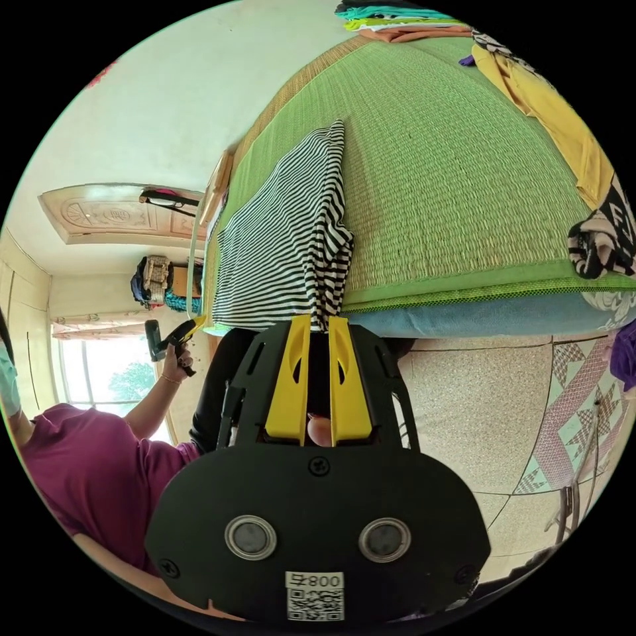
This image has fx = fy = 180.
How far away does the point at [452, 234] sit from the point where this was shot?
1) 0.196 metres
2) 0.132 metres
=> 2
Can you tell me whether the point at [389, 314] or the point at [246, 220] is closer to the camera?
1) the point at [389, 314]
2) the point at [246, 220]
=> 1
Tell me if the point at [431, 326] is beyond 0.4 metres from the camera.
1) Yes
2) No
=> 2
